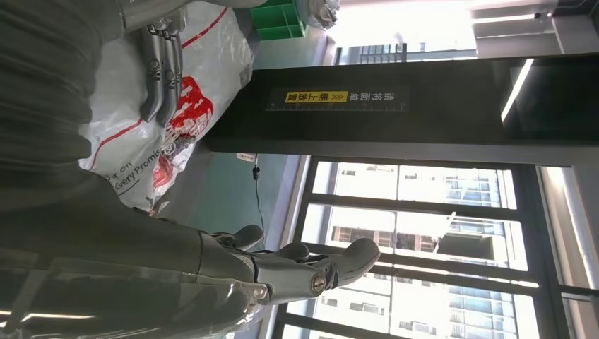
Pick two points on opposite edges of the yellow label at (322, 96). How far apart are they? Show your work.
Actual size ≈ 9.3 cm
Endpoints: (286, 96), (347, 96)
Size in the image = 347 − 286 = 61 px
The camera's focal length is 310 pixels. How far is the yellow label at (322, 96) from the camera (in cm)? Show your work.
Depth = focal length × actual size ÷ size in the image = 310 × 9.3 ÷ 61 = 47.3 cm
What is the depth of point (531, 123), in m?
0.34
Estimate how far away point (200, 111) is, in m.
0.39
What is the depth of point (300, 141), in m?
0.42
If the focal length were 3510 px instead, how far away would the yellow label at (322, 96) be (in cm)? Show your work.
Depth = focal length × actual size ÷ size in the image = 3510 × 9.3 ÷ 61 = 535.1 cm
